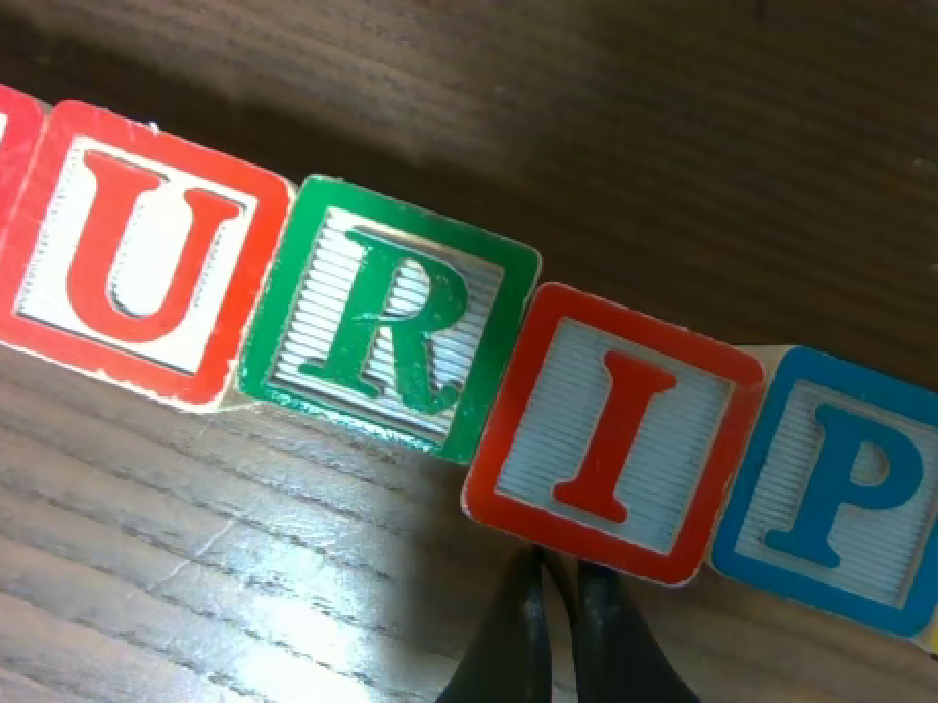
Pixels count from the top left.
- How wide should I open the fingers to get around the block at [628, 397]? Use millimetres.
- 29 millimetres, roughly.
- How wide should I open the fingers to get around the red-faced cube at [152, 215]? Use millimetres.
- 29 millimetres, roughly.
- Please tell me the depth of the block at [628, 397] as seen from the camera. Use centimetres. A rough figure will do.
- It's 8 centimetres away.
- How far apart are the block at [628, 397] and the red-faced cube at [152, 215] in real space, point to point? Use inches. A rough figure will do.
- Roughly 2 inches in a straight line.
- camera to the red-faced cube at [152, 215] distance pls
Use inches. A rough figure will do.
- Its depth is about 3 inches.
